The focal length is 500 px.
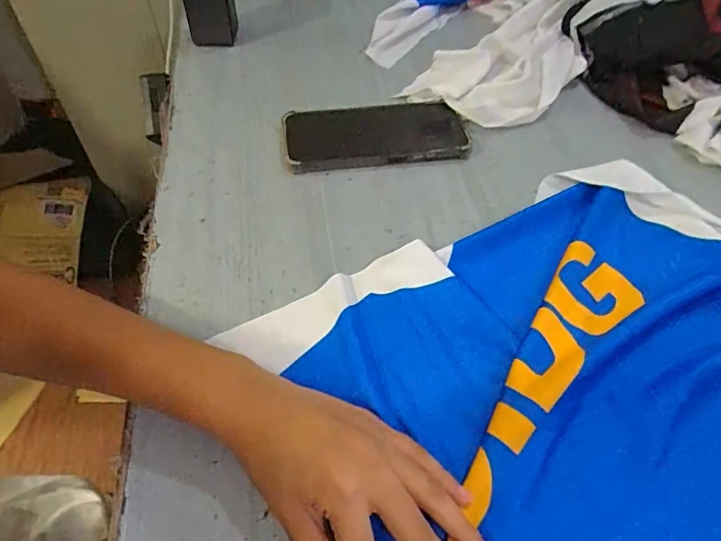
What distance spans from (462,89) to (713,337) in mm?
326

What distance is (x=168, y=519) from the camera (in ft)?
0.88

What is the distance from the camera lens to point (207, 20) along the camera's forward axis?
1.837 feet

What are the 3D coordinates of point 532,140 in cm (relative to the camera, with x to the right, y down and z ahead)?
(16.3, -12.3, 47.0)

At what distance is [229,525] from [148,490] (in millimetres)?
51

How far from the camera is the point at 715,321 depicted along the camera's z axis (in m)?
0.34

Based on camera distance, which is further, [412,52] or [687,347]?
[412,52]

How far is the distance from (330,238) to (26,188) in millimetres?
1391

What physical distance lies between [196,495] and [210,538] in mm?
24

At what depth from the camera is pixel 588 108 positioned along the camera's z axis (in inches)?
19.86

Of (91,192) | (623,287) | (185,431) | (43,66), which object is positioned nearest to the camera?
(185,431)

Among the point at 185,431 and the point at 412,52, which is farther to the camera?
the point at 412,52

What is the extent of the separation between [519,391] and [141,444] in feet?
0.74

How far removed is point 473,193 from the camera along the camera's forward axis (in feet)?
1.39

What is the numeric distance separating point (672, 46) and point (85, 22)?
96.8cm

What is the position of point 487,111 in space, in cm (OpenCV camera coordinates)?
(12.3, -15.4, 47.9)

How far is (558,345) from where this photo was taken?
1.052 ft

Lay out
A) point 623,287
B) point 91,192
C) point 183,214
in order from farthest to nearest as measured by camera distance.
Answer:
point 91,192 → point 183,214 → point 623,287

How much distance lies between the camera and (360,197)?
0.42 metres

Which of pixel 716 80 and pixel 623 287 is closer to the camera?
pixel 623 287

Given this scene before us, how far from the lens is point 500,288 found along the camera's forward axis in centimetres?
35.8

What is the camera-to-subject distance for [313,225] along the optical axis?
1.323 ft

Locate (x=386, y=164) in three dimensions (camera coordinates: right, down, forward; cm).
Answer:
(2.3, -9.6, 44.7)
